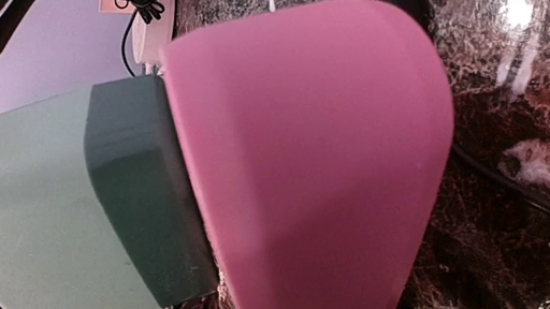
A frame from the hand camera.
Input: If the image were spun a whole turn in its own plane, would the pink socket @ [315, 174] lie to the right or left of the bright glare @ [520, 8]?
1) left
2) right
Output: 1) left
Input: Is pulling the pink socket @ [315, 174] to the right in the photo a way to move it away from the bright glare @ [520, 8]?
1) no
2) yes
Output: 1) no
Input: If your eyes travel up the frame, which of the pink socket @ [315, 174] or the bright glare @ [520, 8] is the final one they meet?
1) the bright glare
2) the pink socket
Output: 1) the bright glare
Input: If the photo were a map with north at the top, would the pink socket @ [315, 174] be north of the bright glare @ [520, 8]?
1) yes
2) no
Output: 2) no
